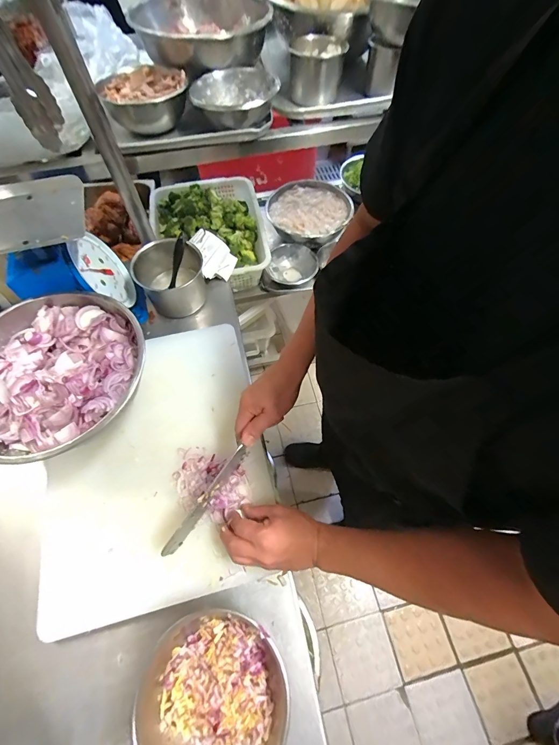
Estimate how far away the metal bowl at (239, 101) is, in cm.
61.6
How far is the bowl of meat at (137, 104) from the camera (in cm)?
62.4
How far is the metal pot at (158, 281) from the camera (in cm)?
67.4
